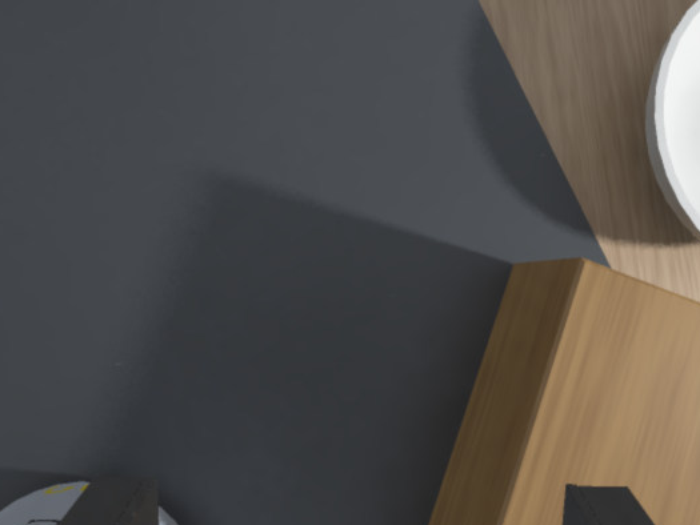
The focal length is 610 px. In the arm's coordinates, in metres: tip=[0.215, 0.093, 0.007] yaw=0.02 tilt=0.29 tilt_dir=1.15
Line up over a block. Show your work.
Block: pixel (590, 417)
Spot straight below the gripper: (326, 413)
Offset right in the image ≈ 0.066 m
Offset up in the image ≈ 0.009 m
Image right, in the arm's axes = (cos(yaw), sin(yaw)) = (cos(0.02), sin(0.02)) = (1.000, 0.020)
Image up, in the arm's axes = (-sin(yaw), cos(yaw)) = (-0.020, 1.000)
Move = offset right · image right + offset up · image up = 0.066 · (1.000, 0.020) + 0.009 · (-0.020, 1.000) = (0.066, 0.010) m
Target = tip + move = (0.215, 0.093) + (0.066, 0.010) = (0.281, 0.103) m
Distance to move = √(0.066² + 0.010²) = 0.067 m
Lined up already (within 0.02 m)? 0.067 ≥ 0.02, so no
